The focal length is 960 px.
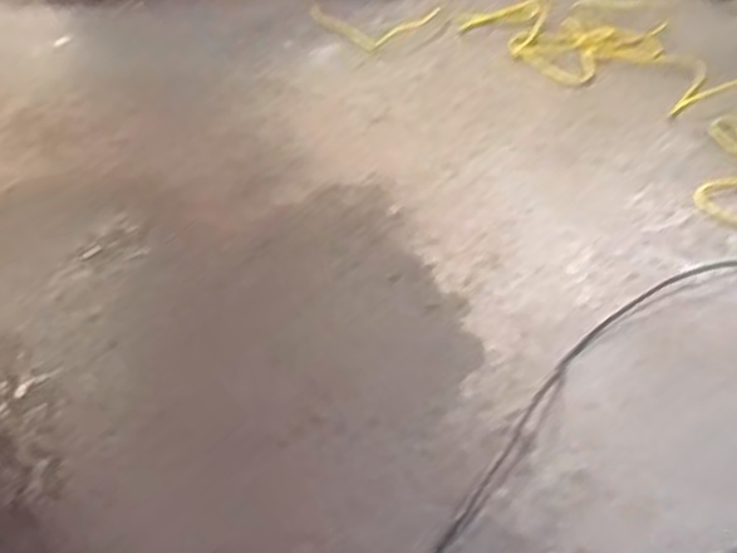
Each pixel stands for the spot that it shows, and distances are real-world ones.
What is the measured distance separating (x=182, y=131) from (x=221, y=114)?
70 mm

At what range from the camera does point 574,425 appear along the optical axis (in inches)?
40.41

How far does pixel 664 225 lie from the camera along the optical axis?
4.102ft

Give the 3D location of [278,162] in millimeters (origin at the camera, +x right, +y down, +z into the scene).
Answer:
(-134, -173, 1479)

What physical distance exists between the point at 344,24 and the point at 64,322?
2.603ft

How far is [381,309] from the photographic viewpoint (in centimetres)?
116.5

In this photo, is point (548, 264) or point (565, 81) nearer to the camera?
point (548, 264)

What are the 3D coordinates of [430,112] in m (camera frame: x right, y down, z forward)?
(0.101, -0.263, 1.538)

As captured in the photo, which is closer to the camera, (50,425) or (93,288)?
(50,425)

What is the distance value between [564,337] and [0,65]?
1.060 metres

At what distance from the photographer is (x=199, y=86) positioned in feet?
5.280

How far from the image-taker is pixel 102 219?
1.367 metres

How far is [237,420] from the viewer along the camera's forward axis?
1.081 m

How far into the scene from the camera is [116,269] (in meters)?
1.245

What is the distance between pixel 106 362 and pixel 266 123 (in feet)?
1.761

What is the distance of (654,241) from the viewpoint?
1.238 metres

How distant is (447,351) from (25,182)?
0.704 meters

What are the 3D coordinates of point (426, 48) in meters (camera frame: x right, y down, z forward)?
(0.104, -0.401, 1.685)

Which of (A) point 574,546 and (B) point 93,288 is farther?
(B) point 93,288

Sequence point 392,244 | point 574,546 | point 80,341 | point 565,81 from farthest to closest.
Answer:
point 565,81 > point 392,244 > point 80,341 > point 574,546

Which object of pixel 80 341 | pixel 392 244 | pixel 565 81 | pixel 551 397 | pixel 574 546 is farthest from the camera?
pixel 565 81

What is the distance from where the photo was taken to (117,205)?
1394 millimetres

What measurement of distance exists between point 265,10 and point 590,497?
1.130 metres
